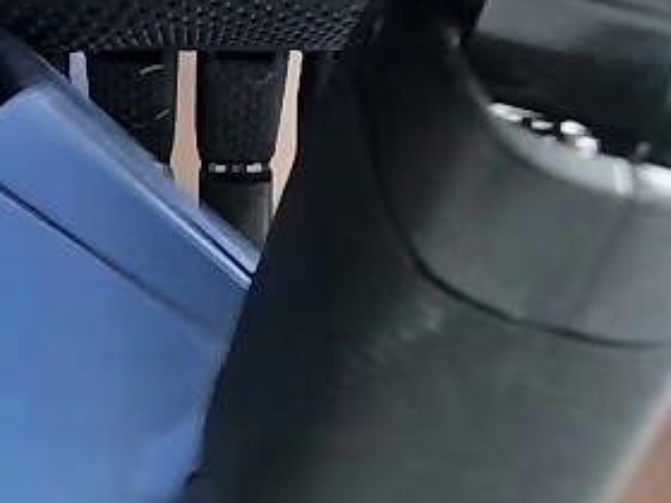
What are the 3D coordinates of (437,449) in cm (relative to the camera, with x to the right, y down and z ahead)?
(0.9, 1.7, 7.0)

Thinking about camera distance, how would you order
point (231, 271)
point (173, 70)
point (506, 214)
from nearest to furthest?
point (506, 214) < point (231, 271) < point (173, 70)

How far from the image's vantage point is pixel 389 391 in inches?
2.62

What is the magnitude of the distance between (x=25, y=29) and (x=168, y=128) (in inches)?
2.06

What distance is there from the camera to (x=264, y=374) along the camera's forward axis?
74 mm

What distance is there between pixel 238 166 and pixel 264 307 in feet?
0.256

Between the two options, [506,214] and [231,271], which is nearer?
[506,214]

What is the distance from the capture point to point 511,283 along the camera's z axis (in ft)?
0.196

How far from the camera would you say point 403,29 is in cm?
6.2

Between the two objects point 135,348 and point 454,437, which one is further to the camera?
point 135,348

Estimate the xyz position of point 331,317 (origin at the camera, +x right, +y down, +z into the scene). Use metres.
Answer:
(0.000, 0.006, 0.067)

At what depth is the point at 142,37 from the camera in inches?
4.10

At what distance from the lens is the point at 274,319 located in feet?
0.239

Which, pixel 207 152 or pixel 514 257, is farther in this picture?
pixel 207 152

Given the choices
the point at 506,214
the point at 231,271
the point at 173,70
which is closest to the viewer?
the point at 506,214

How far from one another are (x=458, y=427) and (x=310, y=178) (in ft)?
0.082

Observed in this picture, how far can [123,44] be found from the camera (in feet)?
0.350

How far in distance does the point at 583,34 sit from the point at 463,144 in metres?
0.013

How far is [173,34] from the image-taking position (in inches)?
4.19

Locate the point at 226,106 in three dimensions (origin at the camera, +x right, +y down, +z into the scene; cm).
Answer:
(-2.1, -2.8, 13.7)

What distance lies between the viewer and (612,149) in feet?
0.202

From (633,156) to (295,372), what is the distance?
0.113ft

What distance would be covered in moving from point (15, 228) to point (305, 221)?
3.4 centimetres
